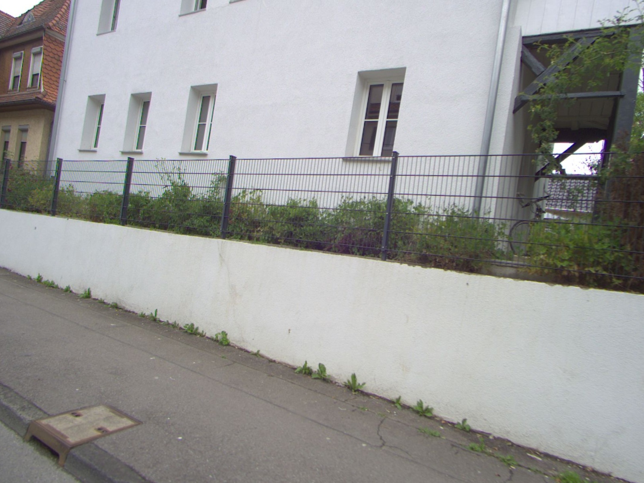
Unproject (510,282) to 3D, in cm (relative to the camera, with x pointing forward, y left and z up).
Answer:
(356, -172, -36)

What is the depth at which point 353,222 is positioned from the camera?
5500 mm

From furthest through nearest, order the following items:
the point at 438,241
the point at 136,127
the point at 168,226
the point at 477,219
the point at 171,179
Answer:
the point at 136,127
the point at 168,226
the point at 171,179
the point at 477,219
the point at 438,241

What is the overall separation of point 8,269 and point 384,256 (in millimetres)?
8568

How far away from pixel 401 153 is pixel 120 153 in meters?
7.46

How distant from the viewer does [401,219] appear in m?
5.25

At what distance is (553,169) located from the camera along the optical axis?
12.1ft

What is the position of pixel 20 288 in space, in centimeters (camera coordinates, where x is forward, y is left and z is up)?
(724, 538, -82)

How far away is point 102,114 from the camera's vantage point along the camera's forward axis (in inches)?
385

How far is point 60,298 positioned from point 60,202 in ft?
13.7

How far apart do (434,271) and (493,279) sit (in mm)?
556

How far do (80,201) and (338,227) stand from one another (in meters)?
5.91

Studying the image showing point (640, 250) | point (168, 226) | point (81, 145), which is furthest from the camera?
point (81, 145)

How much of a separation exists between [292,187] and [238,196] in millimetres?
937

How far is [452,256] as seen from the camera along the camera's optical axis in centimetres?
413

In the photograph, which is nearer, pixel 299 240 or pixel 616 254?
pixel 616 254

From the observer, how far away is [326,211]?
6058 mm

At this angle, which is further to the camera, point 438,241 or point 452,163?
point 452,163

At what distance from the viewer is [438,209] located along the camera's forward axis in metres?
5.21

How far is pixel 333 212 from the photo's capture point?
6.04 m

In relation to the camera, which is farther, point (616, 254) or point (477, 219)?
point (477, 219)

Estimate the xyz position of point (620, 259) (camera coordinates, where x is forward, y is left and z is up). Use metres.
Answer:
(3.28, -2.52, -0.15)

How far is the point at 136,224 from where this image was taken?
7982 mm
